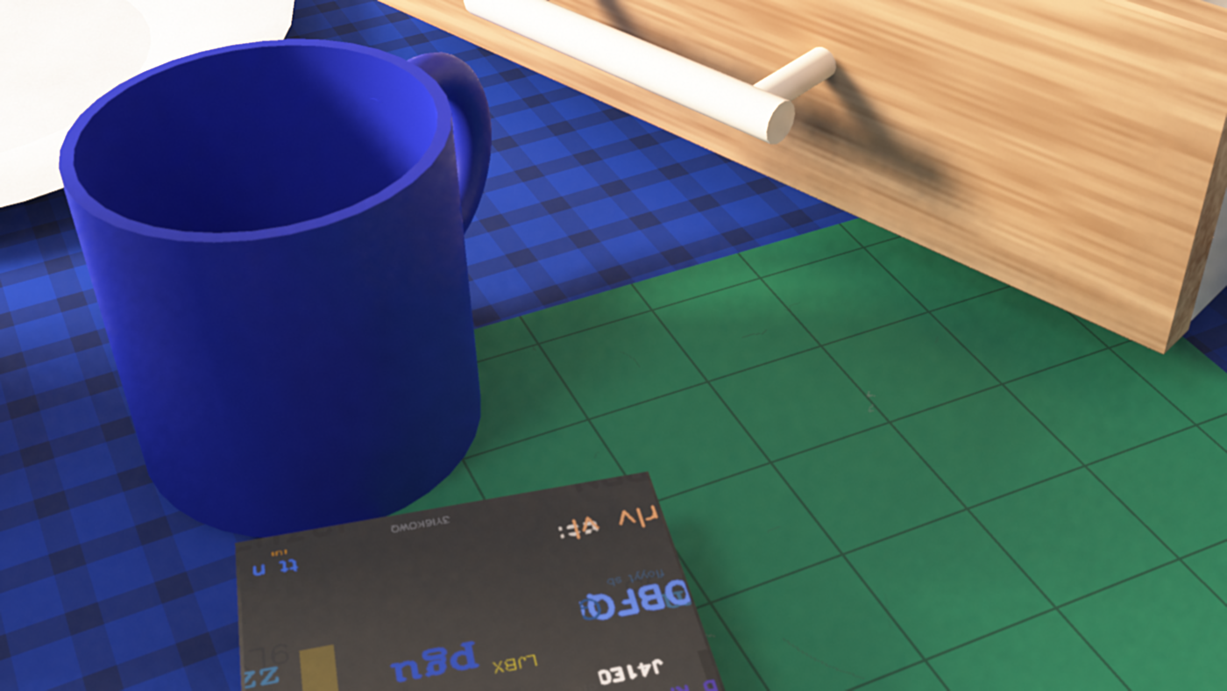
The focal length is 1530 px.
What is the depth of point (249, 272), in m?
0.296
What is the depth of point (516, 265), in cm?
42.2
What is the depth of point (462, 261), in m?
0.341
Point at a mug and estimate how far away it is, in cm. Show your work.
Position in the image: (297, 317)
Endpoints: (101, 316), (465, 253)
Size in pixels = √((465 - 101)² + (316 - 253)²) = 369 px
Physical size ≈ 7.7 cm
Distance from the camera = focal length × physical size / size in pixels = 1530 × 7.7 / 369 = 31.9 cm
